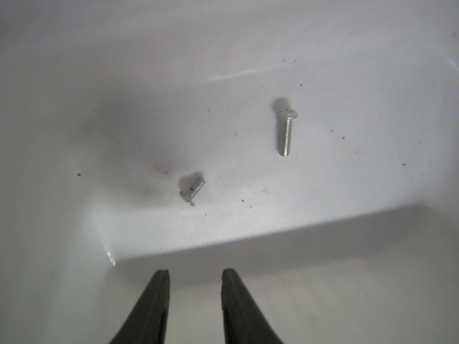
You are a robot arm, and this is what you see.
To face the screw located at column 188, row 195 head-on, the hand should translate 0.7 cm to the left and 2.7 cm up.
Seen from the camera, the screw located at column 188, row 195 lies at a depth of 11.0 cm.
